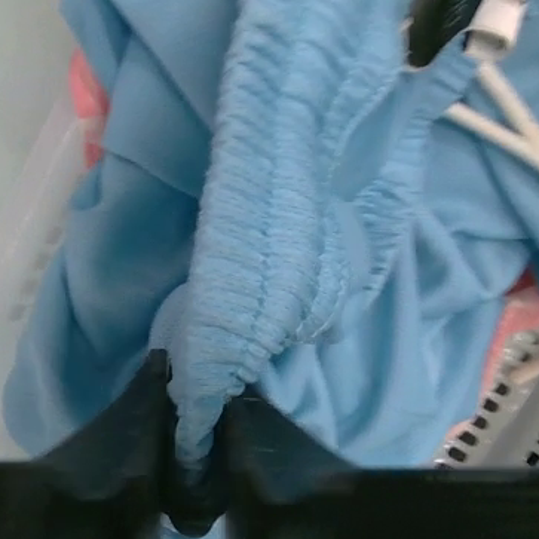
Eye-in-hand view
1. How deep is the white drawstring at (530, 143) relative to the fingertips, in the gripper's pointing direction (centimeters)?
Approx. 9 centimeters.
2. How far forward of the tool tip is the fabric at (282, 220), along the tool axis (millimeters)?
About 6 millimeters.
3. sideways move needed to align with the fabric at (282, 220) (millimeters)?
Maybe 19 millimeters to the right.
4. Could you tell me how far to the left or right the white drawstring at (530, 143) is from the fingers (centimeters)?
12 centimeters to the right to line up with the white drawstring at (530, 143).
